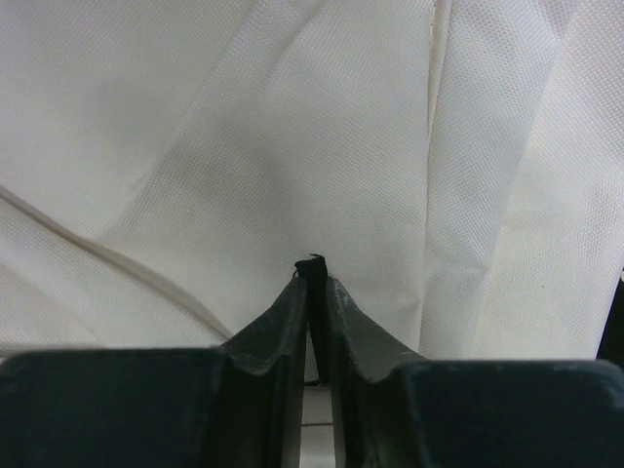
Point [198, 107] lies at roughly 4.8 inches from the camera.
In camera coordinates, point [326, 105] has a depth of 5.0 inches.
The camera is separated from point [485, 19] by 4.7 inches.
The estimated distance from point [233, 208] to point [326, 105] is 1.9 inches.
From the viewpoint of this photo, point [233, 208] is 5.4 inches away.
The depth of point [122, 184] is 5.1 inches.
The distance between the lens and point [452, 131] is 5.2 inches.
Point [122, 184] and point [198, 107] sit about 1.5 inches from each other.
